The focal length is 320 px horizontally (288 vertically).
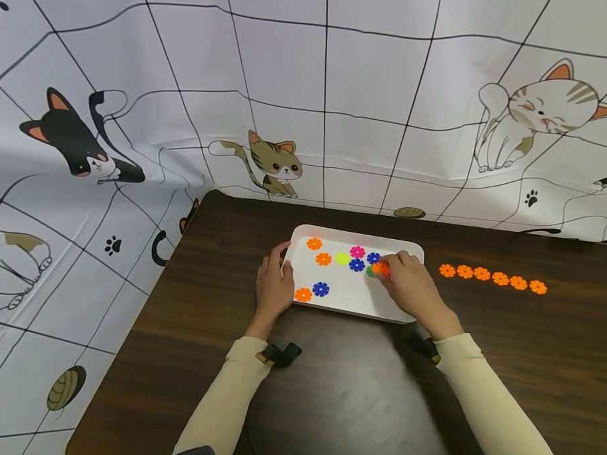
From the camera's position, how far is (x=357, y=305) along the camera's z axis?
1.972 ft

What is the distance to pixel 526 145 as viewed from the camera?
48.0 centimetres

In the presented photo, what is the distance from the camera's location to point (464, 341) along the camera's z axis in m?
0.428

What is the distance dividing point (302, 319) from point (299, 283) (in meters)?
0.080

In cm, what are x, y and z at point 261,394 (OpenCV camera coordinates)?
(-6.9, 30.3, 52.4)

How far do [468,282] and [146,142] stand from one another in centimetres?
66.6

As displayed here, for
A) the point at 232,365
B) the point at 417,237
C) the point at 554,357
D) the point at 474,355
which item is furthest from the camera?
the point at 417,237

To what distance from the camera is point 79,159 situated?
382 millimetres

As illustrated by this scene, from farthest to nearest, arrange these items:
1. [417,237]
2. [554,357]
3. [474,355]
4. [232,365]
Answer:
[417,237]
[554,357]
[232,365]
[474,355]

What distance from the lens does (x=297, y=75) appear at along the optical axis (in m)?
0.428

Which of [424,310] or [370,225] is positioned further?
[370,225]

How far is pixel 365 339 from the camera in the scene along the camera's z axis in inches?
22.47

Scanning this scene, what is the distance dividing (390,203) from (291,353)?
1.158 feet

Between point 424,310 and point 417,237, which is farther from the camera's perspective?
point 417,237

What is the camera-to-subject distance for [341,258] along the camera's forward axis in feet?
2.203

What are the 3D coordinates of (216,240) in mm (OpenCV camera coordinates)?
(-184, 32, 695)

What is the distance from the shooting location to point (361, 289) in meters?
0.623

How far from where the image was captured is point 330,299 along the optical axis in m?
0.615

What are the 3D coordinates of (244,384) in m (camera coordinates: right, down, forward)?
(-0.082, 0.245, 0.454)

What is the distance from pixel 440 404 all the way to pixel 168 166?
66.1 centimetres

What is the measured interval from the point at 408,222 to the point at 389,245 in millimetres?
99

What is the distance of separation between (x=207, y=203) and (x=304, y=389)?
48.6 cm

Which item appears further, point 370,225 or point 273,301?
point 370,225
